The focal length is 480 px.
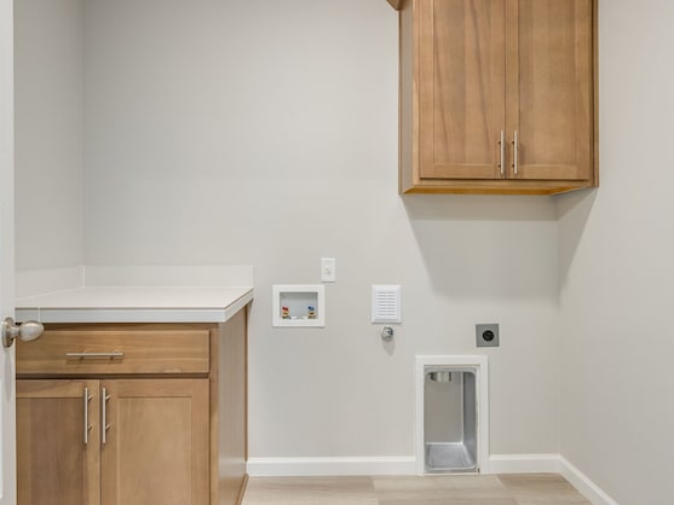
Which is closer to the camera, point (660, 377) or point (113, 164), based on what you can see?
point (660, 377)

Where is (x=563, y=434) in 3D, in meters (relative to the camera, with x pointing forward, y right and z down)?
(2.35, 1.10, 0.89)

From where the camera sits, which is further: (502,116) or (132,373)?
(502,116)

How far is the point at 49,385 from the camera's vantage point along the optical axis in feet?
5.09

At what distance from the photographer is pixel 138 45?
2.31 meters

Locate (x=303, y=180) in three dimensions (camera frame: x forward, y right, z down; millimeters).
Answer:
(2343, -165, -347)

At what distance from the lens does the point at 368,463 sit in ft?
7.58

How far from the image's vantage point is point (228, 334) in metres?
1.81

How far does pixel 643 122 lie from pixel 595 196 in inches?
14.6

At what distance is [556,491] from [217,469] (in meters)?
1.56

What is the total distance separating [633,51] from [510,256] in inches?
38.6

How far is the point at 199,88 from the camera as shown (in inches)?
91.5

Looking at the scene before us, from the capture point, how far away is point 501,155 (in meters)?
2.02

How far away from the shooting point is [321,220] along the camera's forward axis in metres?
2.35

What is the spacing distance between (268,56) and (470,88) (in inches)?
38.3

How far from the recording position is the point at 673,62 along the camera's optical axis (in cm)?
162

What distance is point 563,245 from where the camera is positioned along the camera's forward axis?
2.35m

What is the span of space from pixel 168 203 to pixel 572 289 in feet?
6.40

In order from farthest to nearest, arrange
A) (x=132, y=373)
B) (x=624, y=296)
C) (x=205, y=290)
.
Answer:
(x=205, y=290) → (x=624, y=296) → (x=132, y=373)

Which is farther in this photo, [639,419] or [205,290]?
[205,290]

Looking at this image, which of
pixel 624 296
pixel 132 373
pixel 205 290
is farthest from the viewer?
pixel 205 290

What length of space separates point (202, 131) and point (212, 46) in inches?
16.0

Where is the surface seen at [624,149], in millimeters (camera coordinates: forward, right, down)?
(1884, 1103, -395)
